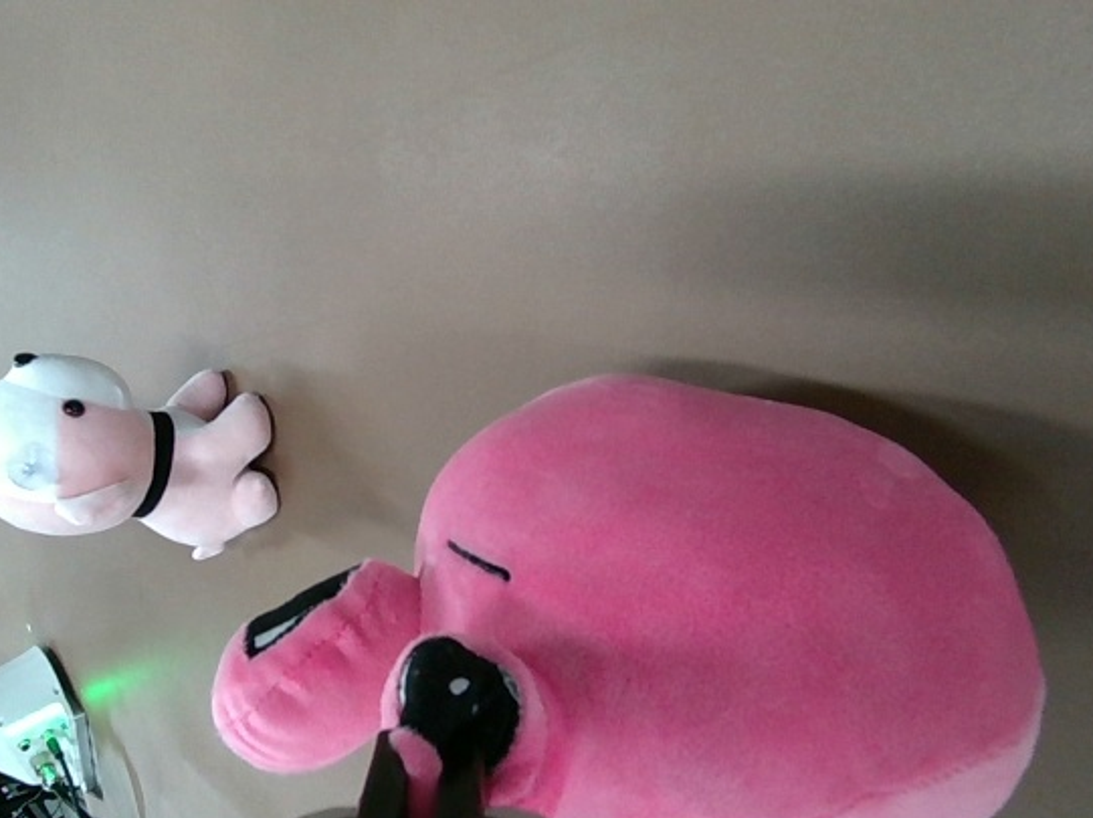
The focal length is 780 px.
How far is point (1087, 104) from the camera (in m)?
0.204
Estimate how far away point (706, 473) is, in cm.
19.8
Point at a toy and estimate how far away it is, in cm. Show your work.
Position in the image: (720, 627)
Edges: (217, 726), (1013, 575)
Apparent span = √((1013 − 217)² + (726 − 575)²) = 810 px
True span ≈ 19.4 cm
Distance from the camera = focal length × true span ÷ apparent span = 780 × 19.4 ÷ 810 = 18.7 cm
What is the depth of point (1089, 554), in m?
0.229
